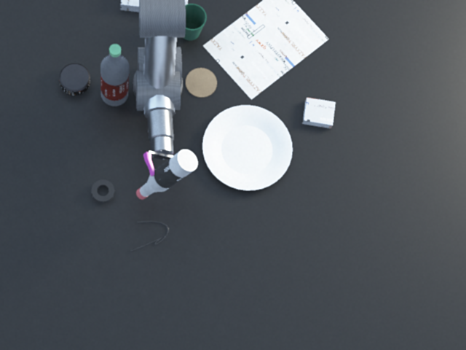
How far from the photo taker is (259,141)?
356.3 centimetres

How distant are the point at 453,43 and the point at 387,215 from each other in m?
0.567

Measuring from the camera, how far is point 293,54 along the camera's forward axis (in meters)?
3.660

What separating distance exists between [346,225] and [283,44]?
0.560 meters

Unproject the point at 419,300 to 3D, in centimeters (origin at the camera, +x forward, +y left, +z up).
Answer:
(346.6, -50.5, -33.7)

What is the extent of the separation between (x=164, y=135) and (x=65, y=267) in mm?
444

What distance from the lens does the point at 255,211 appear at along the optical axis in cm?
350.2

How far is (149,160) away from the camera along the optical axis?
3302mm

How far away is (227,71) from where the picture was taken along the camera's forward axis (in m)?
3.624

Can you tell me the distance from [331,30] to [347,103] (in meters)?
0.227

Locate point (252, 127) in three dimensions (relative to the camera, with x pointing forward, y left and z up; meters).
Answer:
(3.574, -0.054, 0.133)

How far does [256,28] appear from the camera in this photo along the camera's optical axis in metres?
3.674

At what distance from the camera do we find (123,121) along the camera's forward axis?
11.641 ft

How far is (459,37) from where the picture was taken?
3.726 metres

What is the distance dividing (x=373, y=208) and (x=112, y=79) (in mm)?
798

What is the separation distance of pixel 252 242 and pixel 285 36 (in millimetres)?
622

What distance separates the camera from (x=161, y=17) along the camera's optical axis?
127.08 inches

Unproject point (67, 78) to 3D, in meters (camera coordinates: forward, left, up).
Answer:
(3.535, 0.457, 0.266)

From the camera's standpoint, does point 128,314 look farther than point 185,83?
No
